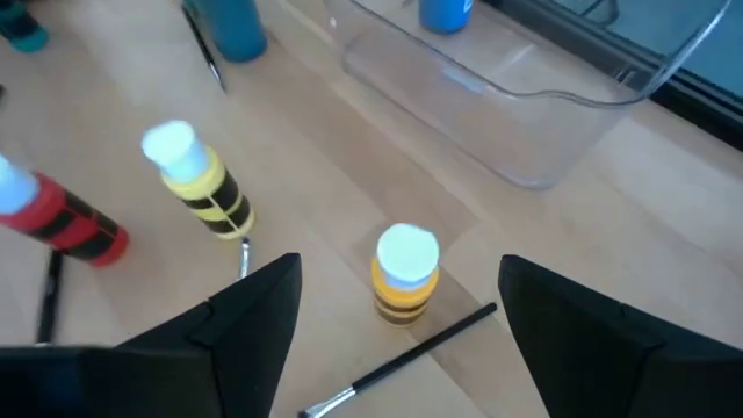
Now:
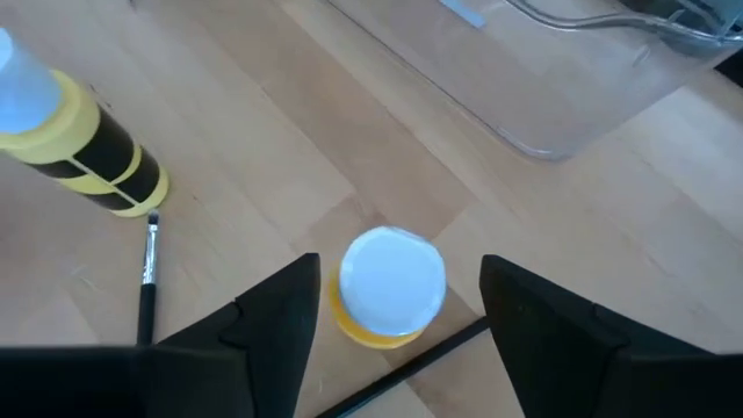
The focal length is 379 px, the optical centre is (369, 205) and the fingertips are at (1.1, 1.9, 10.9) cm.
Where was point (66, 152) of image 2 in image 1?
[207, 192]
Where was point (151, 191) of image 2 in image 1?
[245, 219]
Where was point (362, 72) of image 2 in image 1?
[389, 130]
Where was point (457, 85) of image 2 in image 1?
[462, 136]
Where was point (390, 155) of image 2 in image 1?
[412, 190]
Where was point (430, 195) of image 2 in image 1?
[443, 219]
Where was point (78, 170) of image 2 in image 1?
[210, 203]
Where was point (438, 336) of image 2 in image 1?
[451, 319]
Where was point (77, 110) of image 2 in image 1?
[215, 167]
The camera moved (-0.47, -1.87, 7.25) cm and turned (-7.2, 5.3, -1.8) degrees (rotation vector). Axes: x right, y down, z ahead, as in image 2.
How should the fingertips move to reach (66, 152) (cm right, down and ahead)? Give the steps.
Match in image 1: (207, 192)
Lens distortion: small
With the camera's turn undone = (207, 192) rotated by (7.2, -5.3, 1.8) degrees = (162, 136)
Disparity in x = 162 - 66 = 96 px
Pixels from centre = 162 - 369 = -207 px
Depth = (focal length × move right - pixels from centre × move ahead) / disparity = (379 × (-0.47) - (-207) × 7.25) / 96 = (-178.13 - (-1500.75)) / 96 = 1322.62 / 96 = 13.8 cm
Right of the camera ≈ -11.2 cm
Down from the camera ≈ -1.9 cm
From the fingertips = (right, down, depth) - fingertips = (-11.2, -1.9, 13.8) - (1.1, 1.9, 10.9) = (-12.3, -3.8, 2.9) cm
Is that point where the fingertips would close? no
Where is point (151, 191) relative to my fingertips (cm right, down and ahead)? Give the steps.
Match in image 1: (245, 219)
Lens distortion: small
With the camera's turn undone = (245, 219) rotated by (7.2, -5.3, 1.8) degrees = (205, 166)
Disparity in x = 205 - 151 = 54 px
Pixels from centre = 205 - 369 = -164 px
Depth = (focal length × move right - pixels from centre × move ahead) / disparity = (379 × (-0.47) - (-164) × 7.25) / 54 = (-178.13 - (-1189)) / 54 = 1010.87 / 54 = 18.7 cm
Right of the camera = (x - centre x) × depth / focal length = (151 - 369) × 18.7 / 379 = -10.8 cm
Down from the camera = (y - centre y) × depth / focal length = (191 - 205) × 18.7 / 379 = -0.7 cm
From the fingertips = (right, down, depth) - fingertips = (-10.8, -0.7, 18.7) - (1.1, 1.9, 10.9) = (-11.9, -2.6, 7.8) cm
Is that point where the fingertips would close? no
